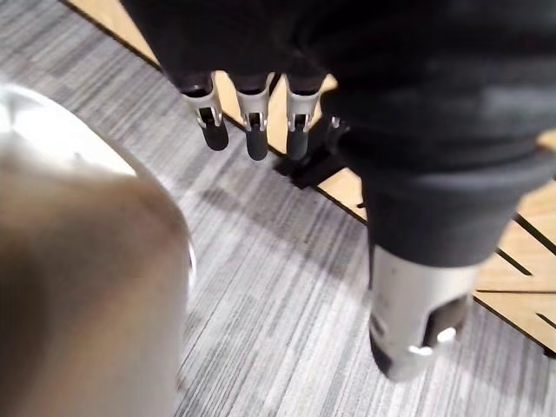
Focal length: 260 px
What's the z-distance of the spot at pixel column 354, row 327 from the camera? In millimetres, please. Answer in JSON.
=> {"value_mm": 689}
Of the spot at pixel column 220, row 56 and the spot at pixel column 72, row 396, which one is farther from the camera? Answer in JSON.
=> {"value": "spot at pixel column 72, row 396"}
Out of the spot at pixel column 111, row 121 and the spot at pixel column 387, row 245, which is closer in? Answer in JSON.
=> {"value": "spot at pixel column 387, row 245"}
Which has more distance from the camera: the spot at pixel column 230, row 292 or the spot at pixel column 473, row 360? Answer in JSON.
=> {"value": "spot at pixel column 473, row 360"}
How far off is the spot at pixel column 72, row 396 from the spot at pixel column 354, row 327? In millimetres, please. Answer in JSON.
=> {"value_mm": 675}
If you measured straight from the spot at pixel column 387, row 245 to the spot at pixel column 220, row 56 with a ruler, what would you get? In millimetres, please. Answer in JSON.
=> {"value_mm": 76}
